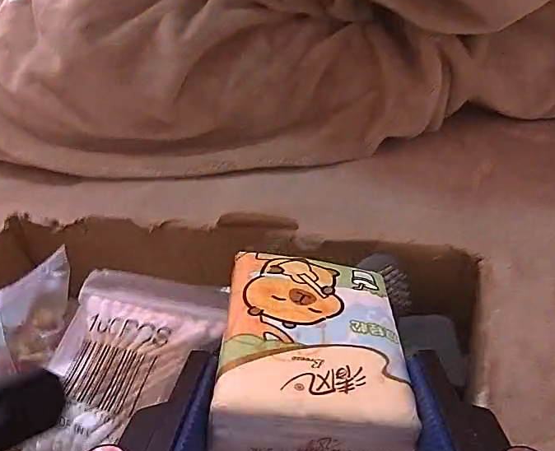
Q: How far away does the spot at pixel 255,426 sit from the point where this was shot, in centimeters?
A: 10.1
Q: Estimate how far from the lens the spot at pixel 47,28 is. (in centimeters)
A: 36.5
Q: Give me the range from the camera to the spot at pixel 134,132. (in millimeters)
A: 385
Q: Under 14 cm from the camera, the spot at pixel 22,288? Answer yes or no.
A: no
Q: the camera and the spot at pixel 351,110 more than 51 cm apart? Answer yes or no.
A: no
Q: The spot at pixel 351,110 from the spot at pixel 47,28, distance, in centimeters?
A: 25.5
